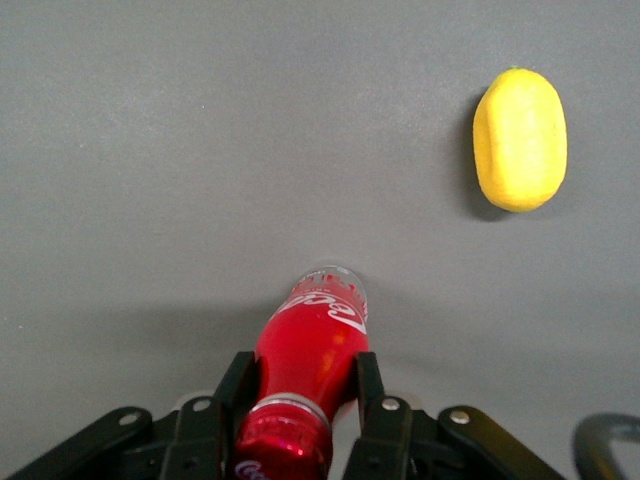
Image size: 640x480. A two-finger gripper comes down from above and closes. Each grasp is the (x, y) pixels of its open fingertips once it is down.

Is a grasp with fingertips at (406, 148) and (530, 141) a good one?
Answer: No

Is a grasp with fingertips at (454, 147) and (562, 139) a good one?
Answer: Yes

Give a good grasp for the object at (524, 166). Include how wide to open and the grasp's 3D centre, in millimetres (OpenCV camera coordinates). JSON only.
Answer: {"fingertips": [[446, 135], [570, 127]], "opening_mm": 85, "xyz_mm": [126, -74, 261]}

